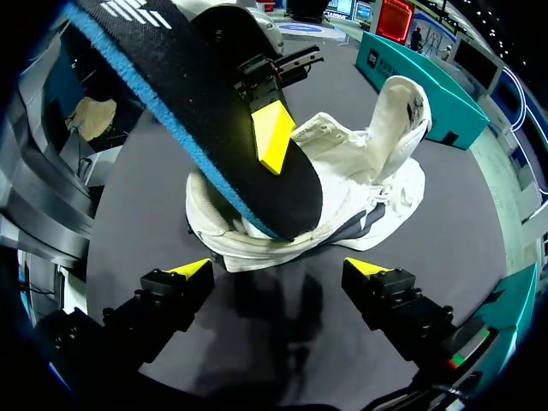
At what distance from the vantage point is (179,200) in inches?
8.74

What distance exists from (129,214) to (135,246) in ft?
0.180

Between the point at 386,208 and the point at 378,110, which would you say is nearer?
the point at 378,110

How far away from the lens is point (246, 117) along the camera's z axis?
97 millimetres

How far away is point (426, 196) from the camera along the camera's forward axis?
231 millimetres

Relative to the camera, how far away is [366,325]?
153 millimetres

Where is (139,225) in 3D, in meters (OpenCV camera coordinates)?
(-0.199, 0.041, 0.202)

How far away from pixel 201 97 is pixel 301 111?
0.279 metres

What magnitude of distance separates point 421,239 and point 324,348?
0.648ft

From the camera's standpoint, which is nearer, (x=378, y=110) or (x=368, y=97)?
(x=378, y=110)

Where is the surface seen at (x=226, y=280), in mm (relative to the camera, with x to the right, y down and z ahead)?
(-57, 92, 180)

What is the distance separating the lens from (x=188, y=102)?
5.8 cm

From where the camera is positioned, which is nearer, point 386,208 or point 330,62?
point 386,208

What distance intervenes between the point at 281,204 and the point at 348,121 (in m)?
0.280

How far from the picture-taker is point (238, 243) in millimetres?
118

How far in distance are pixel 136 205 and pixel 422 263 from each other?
42.9 cm

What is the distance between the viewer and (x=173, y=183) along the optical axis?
0.234m

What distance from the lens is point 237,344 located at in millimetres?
145

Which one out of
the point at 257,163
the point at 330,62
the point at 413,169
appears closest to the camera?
the point at 257,163

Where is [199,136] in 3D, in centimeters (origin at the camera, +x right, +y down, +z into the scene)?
(-3.0, -2.3, 6.2)

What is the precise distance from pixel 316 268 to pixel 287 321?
0.068 metres

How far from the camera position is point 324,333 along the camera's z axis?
152 millimetres

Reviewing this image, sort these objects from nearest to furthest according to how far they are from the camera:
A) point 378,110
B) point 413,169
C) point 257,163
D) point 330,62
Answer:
1. point 257,163
2. point 378,110
3. point 413,169
4. point 330,62
